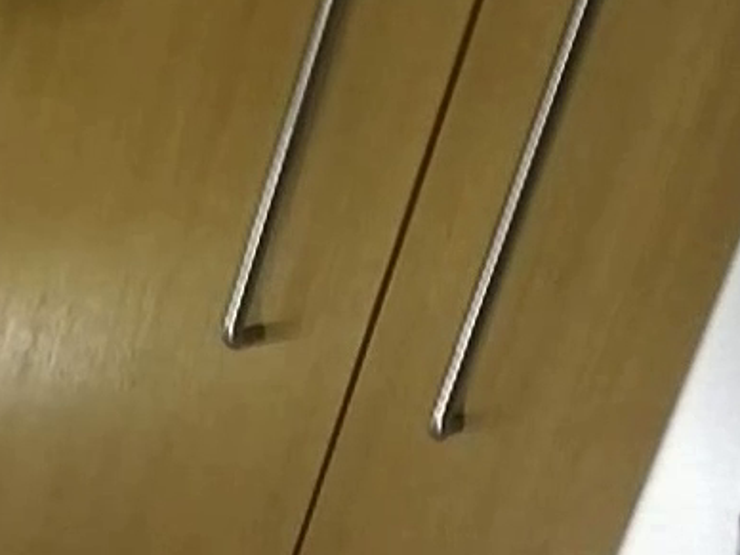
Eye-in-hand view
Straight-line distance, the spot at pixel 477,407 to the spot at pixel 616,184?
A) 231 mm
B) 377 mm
A
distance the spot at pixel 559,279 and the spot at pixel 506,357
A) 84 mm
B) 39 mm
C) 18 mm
A
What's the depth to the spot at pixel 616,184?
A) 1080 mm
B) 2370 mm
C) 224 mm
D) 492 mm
A
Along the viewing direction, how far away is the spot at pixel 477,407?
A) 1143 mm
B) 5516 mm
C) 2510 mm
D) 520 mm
A
